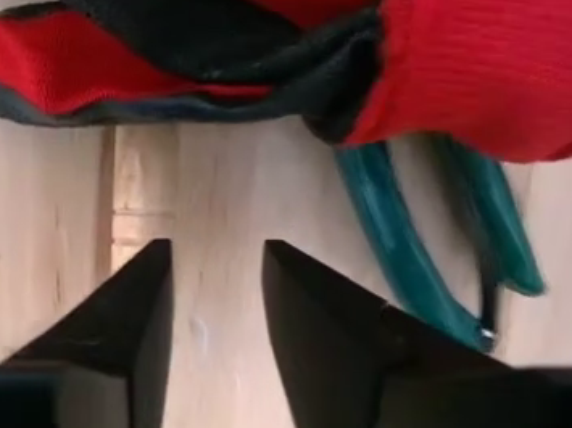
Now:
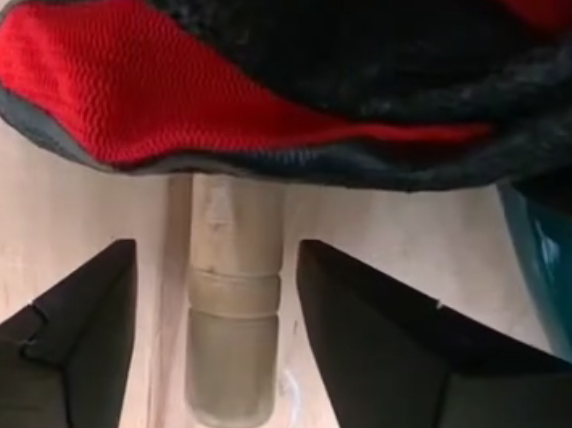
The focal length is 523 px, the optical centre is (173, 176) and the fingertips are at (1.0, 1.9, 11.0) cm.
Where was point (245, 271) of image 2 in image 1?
[149, 207]
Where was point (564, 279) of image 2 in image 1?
[386, 220]
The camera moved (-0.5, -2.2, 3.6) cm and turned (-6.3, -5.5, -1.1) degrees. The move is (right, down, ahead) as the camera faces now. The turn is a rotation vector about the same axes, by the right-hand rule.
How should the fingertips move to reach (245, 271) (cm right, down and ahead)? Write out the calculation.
Match in image 1: (149, 207)
Lens distortion: small
Corrected for the turn = (149, 207) rotated by (6.3, 5.5, 1.1) degrees = (199, 149)
Disparity in y = 149 − 271 = -122 px
Pixels from centre = 149 − 176 = -27 px
Depth = (focal length × move down − pixels from centre × move ahead) / disparity = (523 × (-2.2) − (-27) × 3.6) / (-122) = (-1150.6 − (-97.2)) / (-122) = -1053.4 / (-122) = 8.6 cm
Right of the camera = (x − centre x) × depth / focal length = (245 − 173) × 8.6 / 523 = 1.2 cm
Down from the camera = (y − centre y) × depth / focal length = (271 − 176) × 8.6 / 523 = 1.6 cm
From the fingertips = (right, down, depth) − fingertips = (1.2, 1.6, 8.6) − (1.0, 1.9, 11.0) = (0.2, -0.3, -2.4) cm
Is that point where the fingertips would close? maybe
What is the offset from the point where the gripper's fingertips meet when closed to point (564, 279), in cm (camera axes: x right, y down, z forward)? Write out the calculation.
Match in image 1: (386, 220)
Lens distortion: small
Corrected for the turn = (386, 220) rotated by (6.3, 5.5, 1.1) degrees = (446, 168)
Disparity in x = 446 − 564 = -118 px
Pixels from centre = 446 − 173 = 273 px
Depth = (focal length × move right − pixels from centre × move ahead) / disparity = (523 × (-0.5) − 273 × 3.6) / (-118) = (-261.5 − 982.8) / (-118) = -1244.3 / (-118) = 10.5 cm
Right of the camera ≈ 8.0 cm
Down from the camera ≈ 2.1 cm
From the fingertips = (right, down, depth) − fingertips = (8.0, 2.1, 10.5) − (1.0, 1.9, 11.0) = (7.0, 0.2, -0.5) cm
Is that point where the fingertips would close? no
